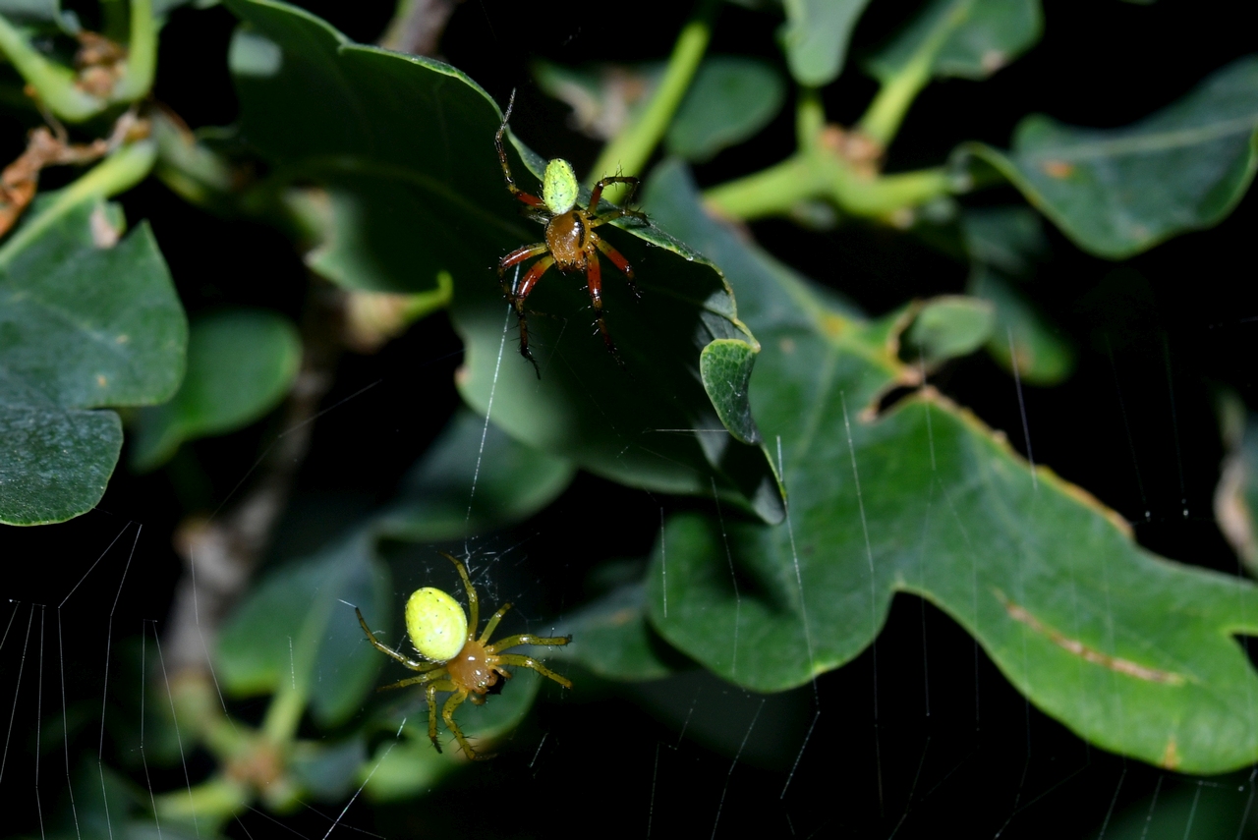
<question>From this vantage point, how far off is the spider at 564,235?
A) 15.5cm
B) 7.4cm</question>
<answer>B</answer>
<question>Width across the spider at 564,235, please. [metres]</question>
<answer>0.008m</answer>
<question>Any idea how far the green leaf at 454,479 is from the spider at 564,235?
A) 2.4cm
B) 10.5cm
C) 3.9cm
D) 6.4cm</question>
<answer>A</answer>
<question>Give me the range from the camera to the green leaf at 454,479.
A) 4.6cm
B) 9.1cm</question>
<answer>B</answer>
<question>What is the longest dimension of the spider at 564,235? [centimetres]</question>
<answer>1.5cm</answer>
